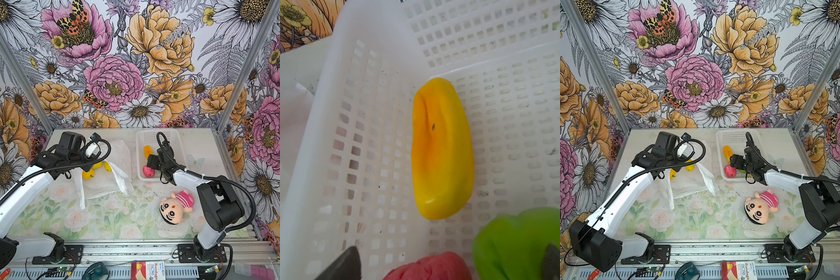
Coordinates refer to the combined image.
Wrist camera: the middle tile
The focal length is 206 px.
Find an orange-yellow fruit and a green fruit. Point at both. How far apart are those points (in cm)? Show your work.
Orange-yellow fruit: pixel (442, 149), depth ~ 16.2 cm
Green fruit: pixel (513, 248), depth ~ 11.1 cm
Gap across the image ~ 6.2 cm
Depth gap = 16.2 - 11.1 = 5.1 cm
Total distance = sqrt(gap across the image**2 + depth gap**2) = sqrt(6.2**2 + 5.1**2) = 8.0 cm
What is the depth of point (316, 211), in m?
0.129
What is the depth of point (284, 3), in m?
0.385
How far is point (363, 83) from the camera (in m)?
0.182
